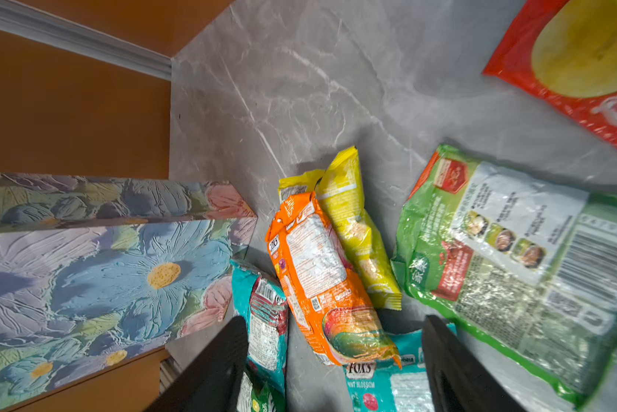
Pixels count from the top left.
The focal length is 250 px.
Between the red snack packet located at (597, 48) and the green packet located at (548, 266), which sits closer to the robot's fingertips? The green packet
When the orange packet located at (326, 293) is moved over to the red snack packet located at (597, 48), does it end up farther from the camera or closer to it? Closer
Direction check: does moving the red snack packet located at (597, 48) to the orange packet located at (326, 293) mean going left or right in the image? Left
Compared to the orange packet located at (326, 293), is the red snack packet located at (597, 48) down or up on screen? Up
